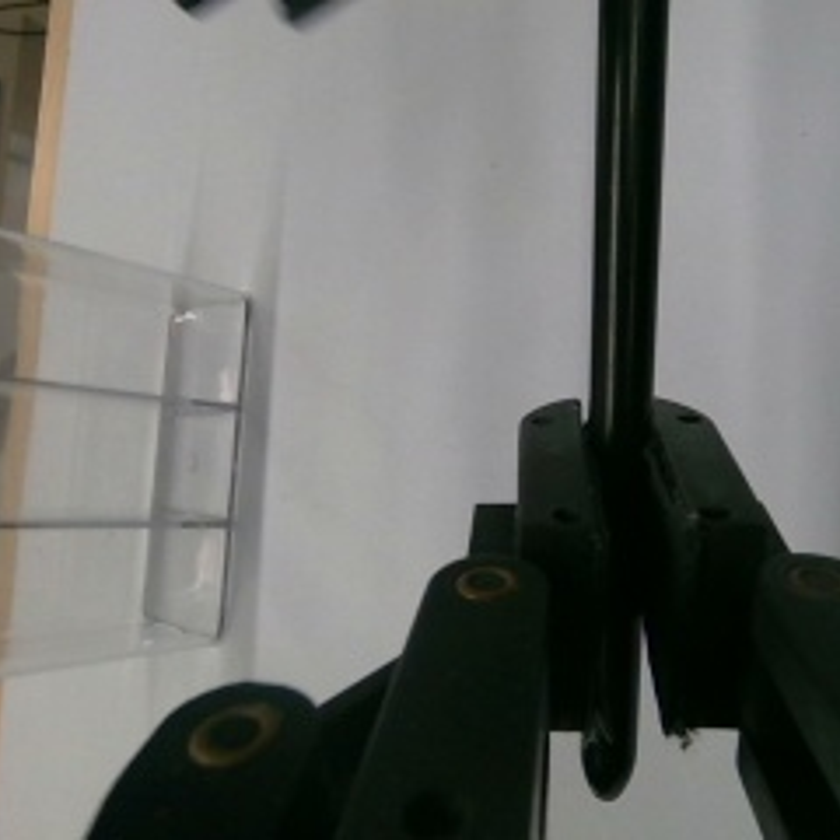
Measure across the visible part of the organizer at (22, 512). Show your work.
Real size ≈ 12.2 cm
Edge pixels: (4, 668), (39, 242)
Size in pixels = √((39 - 4)² + (668 - 242)²) = 427 px
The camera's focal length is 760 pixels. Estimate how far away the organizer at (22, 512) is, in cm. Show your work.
Depth = focal length · real size / size in pixels = 760 · 12.2 / 427 = 21.7 cm
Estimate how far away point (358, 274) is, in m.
0.243
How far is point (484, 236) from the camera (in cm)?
21.2
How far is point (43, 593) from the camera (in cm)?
22.0
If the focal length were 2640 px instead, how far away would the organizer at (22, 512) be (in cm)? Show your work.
Depth = focal length · real size / size in pixels = 2640 · 12.2 / 427 = 75.4 cm
